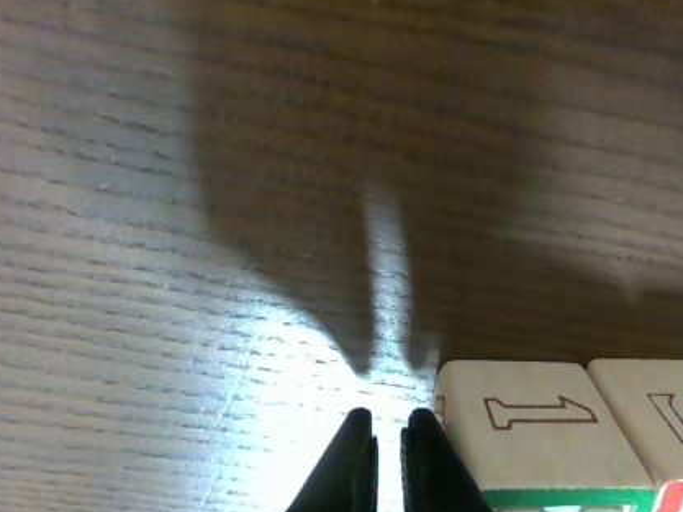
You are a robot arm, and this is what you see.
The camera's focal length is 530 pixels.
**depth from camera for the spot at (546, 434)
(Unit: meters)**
0.085 m

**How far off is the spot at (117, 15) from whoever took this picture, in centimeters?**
7.7 cm

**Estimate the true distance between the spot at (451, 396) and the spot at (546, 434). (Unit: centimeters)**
1.7 cm

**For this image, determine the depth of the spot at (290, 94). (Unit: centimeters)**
8.1 cm

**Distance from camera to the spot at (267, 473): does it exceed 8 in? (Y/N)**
N

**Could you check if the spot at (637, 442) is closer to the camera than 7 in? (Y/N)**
Y

